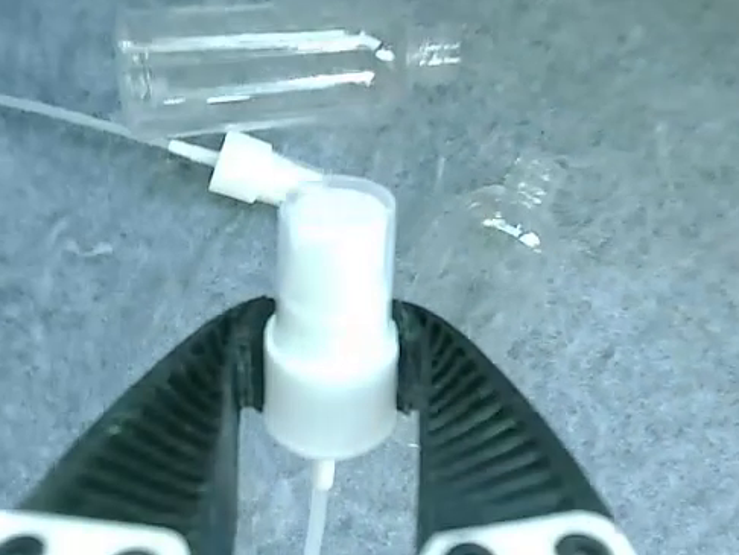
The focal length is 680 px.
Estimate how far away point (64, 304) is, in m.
0.25
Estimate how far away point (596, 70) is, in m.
0.27
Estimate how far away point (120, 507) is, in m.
0.08
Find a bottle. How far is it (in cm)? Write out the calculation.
Position in the image: (241, 67)
Edge pixels: (118, 75), (460, 59)
Size in pixels = sqrt((460 - 118)**2 + (75 - 59)**2) = 342 px
Actual size ~ 12.6 cm
Depth = focal length * actual size / size in pixels = 680 * 12.6 / 342 = 25.1 cm
